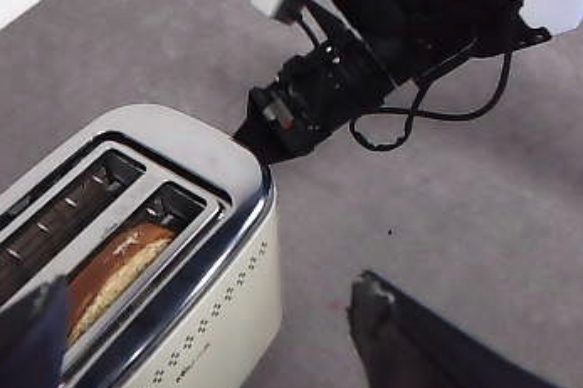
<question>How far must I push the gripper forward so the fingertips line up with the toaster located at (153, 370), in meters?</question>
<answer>Approx. 0.244 m.</answer>
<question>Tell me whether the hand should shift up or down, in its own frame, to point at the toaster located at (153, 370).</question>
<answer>It's down.</answer>
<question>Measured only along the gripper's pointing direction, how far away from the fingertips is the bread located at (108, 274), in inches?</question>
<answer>About 11.1 in along the axis.</answer>
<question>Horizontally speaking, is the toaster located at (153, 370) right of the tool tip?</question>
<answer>No</answer>
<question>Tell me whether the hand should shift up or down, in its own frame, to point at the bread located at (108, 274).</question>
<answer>Move the gripper down.</answer>
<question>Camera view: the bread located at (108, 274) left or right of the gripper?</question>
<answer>I'm going with left.</answer>
